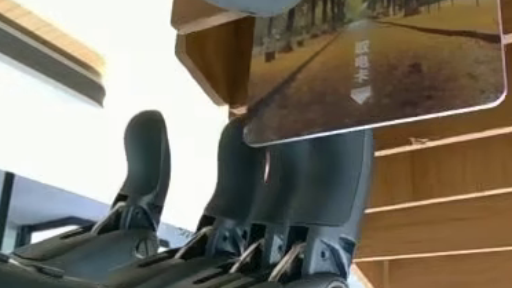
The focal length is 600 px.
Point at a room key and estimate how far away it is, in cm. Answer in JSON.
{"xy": [377, 43], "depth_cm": 12.6}
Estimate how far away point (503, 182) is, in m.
0.17
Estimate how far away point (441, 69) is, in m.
0.12
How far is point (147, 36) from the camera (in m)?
0.31
